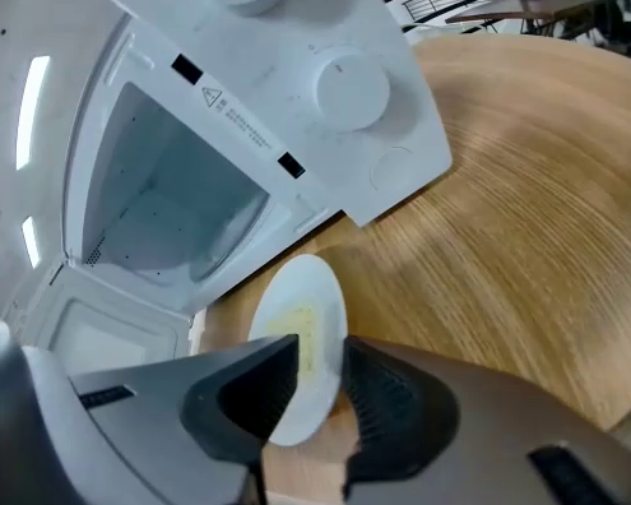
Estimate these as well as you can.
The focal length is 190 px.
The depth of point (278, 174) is 14.8 cm.
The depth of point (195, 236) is 37.2 cm.
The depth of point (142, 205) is 30.5 cm.
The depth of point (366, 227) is 17.6 cm.
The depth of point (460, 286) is 10.2 cm.
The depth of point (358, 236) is 17.7 cm.
